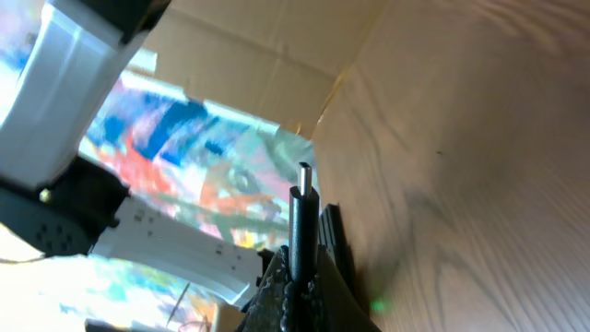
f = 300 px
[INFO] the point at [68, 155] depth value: 0.284m
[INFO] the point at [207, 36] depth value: 0.747m
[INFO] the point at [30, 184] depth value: 0.275m
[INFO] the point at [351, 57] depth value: 0.773m
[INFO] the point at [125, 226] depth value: 0.321m
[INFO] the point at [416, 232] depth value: 0.374m
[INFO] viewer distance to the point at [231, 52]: 0.771m
